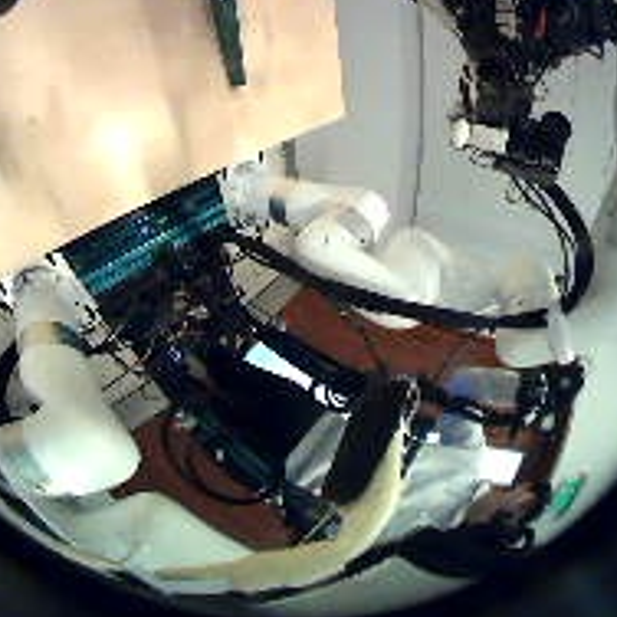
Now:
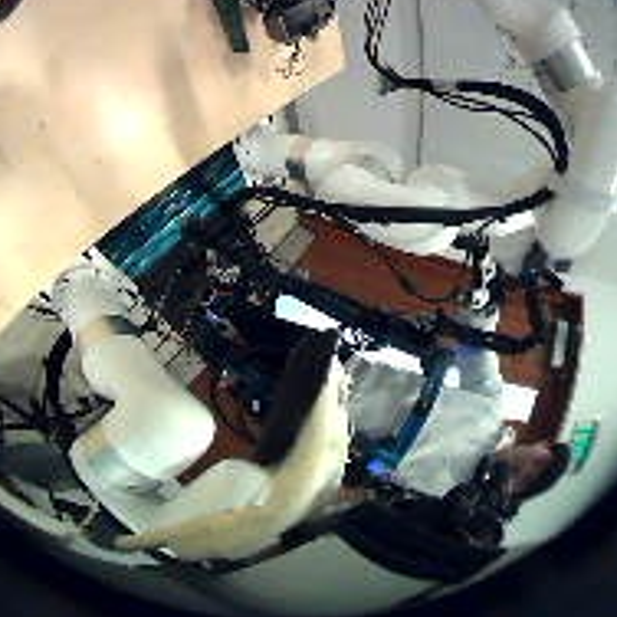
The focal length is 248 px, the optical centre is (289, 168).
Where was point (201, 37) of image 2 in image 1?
[200, 67]
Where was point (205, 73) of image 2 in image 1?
[199, 103]
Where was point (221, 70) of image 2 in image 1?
[215, 102]
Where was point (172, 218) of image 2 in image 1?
[144, 241]
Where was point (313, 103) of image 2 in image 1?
[312, 151]
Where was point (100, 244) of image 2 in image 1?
[66, 250]
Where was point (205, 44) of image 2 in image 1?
[203, 74]
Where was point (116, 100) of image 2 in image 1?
[106, 112]
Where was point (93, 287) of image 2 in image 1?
[51, 292]
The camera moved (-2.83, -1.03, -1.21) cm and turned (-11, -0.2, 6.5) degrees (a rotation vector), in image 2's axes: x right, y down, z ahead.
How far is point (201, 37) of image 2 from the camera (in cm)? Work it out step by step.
Same point in image 1: (200, 67)
Lens distortion: too large to triangulate
Depth ≈ 36.2 cm
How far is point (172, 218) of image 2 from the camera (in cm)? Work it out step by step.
Same point in image 1: (144, 241)
Lens distortion: too large to triangulate
Depth ≈ 44.2 cm
